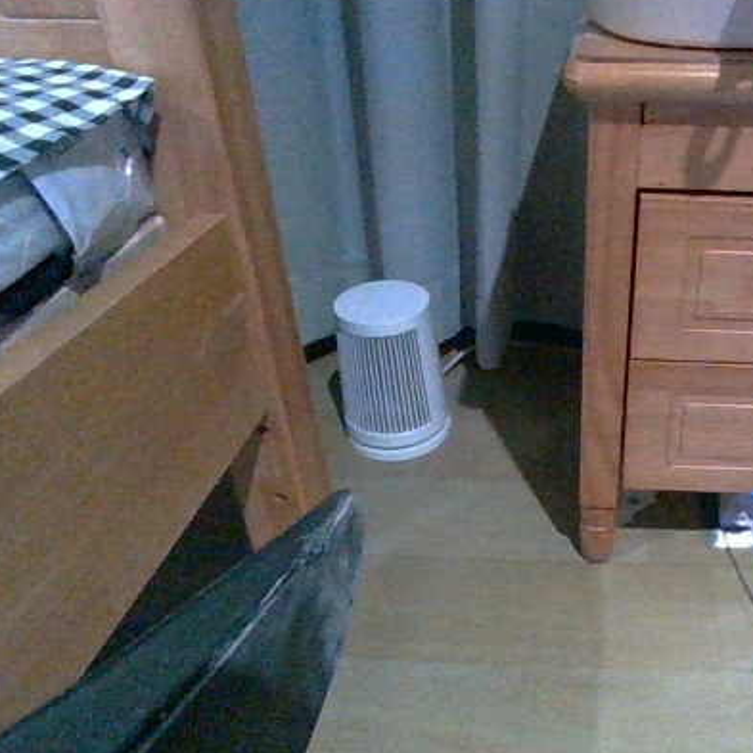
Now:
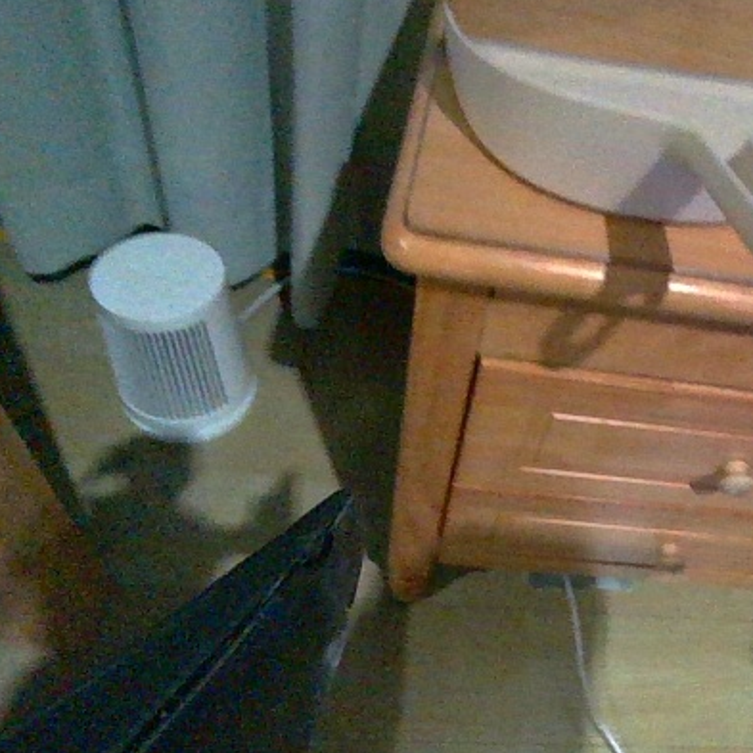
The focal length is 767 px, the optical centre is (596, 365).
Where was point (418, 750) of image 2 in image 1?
out of view
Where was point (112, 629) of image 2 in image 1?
out of view
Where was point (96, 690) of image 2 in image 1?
on the gripper
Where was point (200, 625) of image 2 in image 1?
on the gripper
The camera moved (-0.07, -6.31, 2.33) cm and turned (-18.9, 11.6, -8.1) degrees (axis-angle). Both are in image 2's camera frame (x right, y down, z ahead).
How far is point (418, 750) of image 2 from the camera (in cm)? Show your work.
Match in image 1: out of view, so can't triangulate
Depth ~ 64.7 cm
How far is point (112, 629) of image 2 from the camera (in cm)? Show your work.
Match in image 1: out of view, so can't triangulate
Depth ~ 63.6 cm
